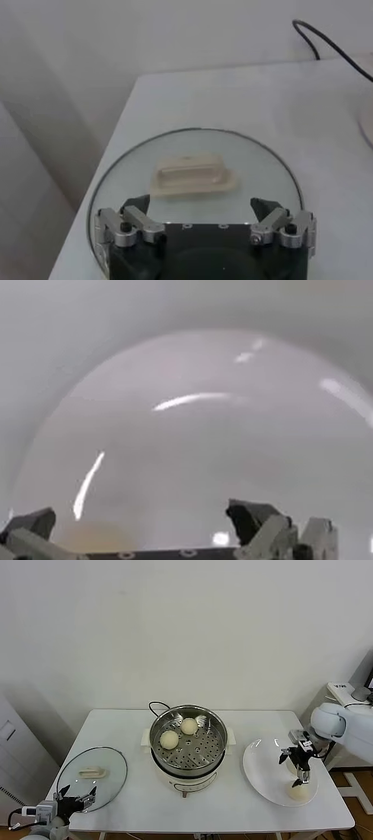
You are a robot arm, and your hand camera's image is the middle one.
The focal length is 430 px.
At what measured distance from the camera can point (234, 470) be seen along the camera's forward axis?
353mm

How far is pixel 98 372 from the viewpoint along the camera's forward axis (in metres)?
0.321

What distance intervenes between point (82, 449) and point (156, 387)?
0.250 feet

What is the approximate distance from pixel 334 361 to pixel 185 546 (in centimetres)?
19.5

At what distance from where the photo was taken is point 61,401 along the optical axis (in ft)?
1.039

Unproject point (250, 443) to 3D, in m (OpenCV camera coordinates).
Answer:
(0.050, 0.019, 0.356)

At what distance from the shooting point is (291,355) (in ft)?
1.172

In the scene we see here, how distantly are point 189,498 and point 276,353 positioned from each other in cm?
13.5

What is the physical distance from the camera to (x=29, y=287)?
338 millimetres

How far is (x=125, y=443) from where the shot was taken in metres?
0.338

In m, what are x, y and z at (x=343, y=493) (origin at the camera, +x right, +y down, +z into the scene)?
(0.124, 0.059, 0.366)

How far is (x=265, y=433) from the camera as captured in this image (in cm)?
35.8

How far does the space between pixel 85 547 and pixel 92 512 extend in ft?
0.092

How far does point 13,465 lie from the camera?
327 millimetres

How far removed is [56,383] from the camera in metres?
0.338

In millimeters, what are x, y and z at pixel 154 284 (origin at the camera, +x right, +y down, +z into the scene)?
(-27, -113, 354)

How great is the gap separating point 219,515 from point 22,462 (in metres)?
0.162

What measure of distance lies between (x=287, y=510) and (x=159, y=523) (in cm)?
10.2
